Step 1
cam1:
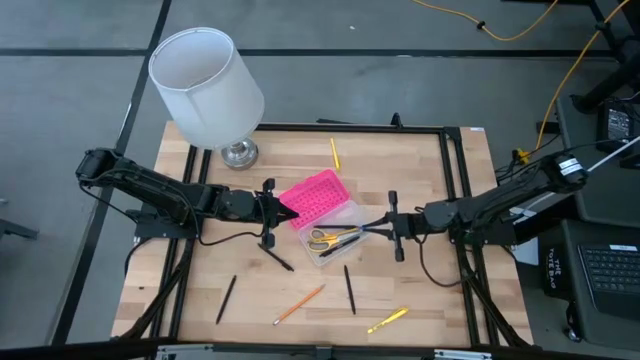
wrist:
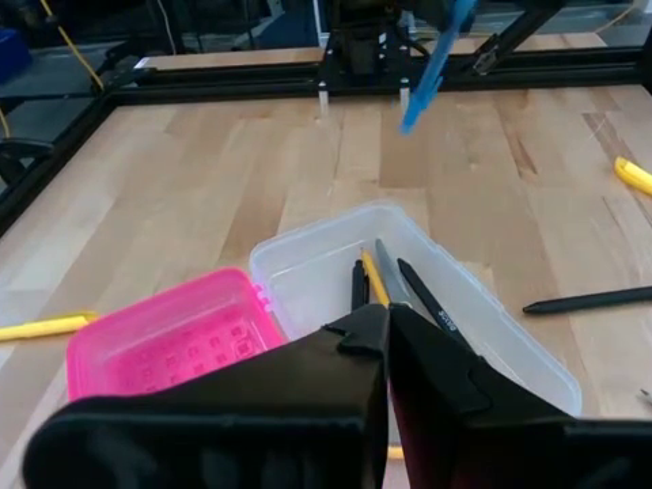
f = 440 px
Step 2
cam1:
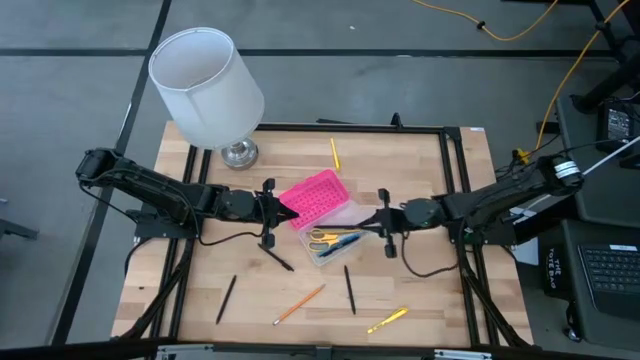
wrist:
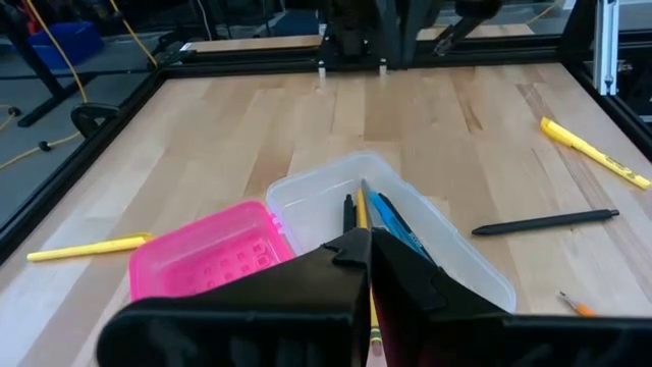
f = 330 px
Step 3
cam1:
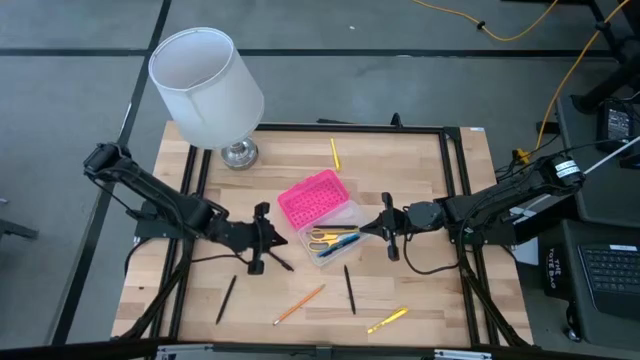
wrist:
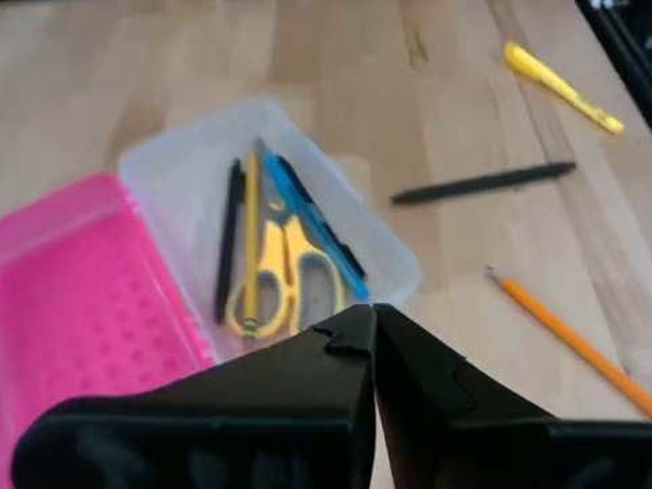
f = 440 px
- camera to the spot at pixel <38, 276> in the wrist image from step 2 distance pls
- 333 millimetres
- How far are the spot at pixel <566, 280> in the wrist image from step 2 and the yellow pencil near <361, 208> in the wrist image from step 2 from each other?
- 191 millimetres
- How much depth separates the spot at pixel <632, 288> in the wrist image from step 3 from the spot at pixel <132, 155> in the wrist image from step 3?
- 43 millimetres
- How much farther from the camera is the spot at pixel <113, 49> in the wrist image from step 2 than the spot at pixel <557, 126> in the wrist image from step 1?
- 2700 millimetres
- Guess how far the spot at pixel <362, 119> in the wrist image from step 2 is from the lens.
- 480 millimetres
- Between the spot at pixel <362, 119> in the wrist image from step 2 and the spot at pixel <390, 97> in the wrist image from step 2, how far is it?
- 73 millimetres
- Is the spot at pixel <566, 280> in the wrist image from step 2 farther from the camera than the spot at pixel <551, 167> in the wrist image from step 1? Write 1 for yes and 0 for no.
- 0
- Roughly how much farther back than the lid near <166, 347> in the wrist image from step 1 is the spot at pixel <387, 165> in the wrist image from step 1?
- 150 millimetres
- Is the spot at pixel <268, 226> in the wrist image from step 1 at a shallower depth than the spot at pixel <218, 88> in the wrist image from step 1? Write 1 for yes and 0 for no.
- 1
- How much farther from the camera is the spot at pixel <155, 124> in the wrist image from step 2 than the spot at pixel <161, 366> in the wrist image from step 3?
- 258 millimetres
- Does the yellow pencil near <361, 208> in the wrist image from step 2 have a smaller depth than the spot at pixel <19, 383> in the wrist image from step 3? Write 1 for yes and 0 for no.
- 0
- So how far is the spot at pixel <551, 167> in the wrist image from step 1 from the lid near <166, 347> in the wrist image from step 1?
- 395 millimetres
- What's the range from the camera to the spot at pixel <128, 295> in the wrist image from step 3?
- 294 millimetres
